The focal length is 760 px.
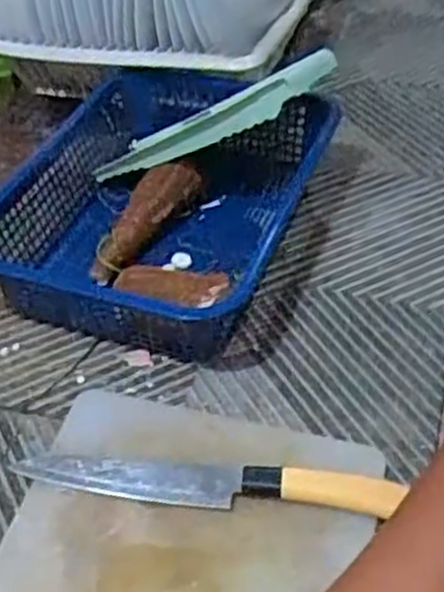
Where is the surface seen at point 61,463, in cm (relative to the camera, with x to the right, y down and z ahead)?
(-12.2, 12.8, 57.3)

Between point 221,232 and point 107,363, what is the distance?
0.199 meters

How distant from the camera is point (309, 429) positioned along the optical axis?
0.589m

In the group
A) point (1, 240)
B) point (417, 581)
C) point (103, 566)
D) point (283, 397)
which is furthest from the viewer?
point (1, 240)

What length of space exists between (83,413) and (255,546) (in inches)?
7.20

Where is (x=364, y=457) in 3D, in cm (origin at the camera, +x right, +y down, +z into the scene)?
(10.7, 12.1, 56.8)

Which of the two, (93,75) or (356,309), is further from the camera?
(93,75)

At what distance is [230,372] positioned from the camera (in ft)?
2.085

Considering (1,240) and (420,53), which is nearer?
(1,240)

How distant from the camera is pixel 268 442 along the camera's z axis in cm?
58.7

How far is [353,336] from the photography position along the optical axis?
2.179 feet

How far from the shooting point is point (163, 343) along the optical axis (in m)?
0.658

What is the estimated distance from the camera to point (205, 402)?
0.615 metres

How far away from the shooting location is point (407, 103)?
94.4 cm

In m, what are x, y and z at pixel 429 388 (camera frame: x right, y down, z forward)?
(0.168, 0.075, 0.619)

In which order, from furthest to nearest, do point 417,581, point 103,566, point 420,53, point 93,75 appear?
point 420,53
point 93,75
point 103,566
point 417,581

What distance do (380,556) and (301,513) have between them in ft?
0.404

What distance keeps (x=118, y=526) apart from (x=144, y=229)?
1.029 ft

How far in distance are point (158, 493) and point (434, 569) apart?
0.721 feet

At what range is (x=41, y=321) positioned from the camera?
2.244 ft

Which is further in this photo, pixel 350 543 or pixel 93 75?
pixel 93 75

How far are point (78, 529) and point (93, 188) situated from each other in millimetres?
379

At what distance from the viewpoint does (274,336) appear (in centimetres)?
66.2
